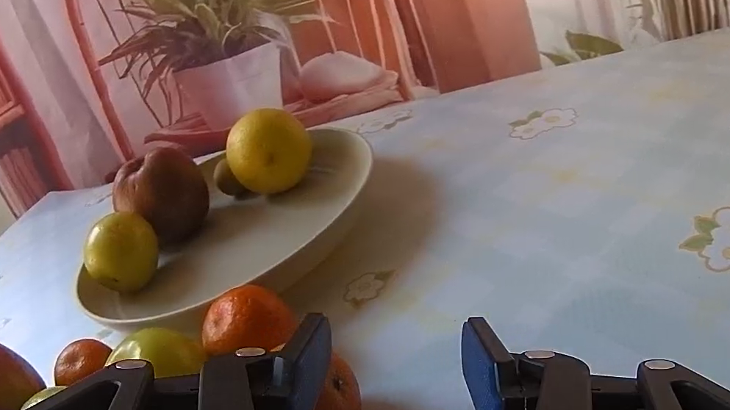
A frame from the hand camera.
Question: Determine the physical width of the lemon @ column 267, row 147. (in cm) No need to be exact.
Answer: 5 cm

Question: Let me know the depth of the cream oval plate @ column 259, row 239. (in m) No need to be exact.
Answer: 0.31 m

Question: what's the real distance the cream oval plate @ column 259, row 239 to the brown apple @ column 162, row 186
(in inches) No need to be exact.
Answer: 3 in

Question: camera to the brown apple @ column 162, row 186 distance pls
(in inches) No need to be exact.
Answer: 12 in

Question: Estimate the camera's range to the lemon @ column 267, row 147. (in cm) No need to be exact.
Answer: 33 cm

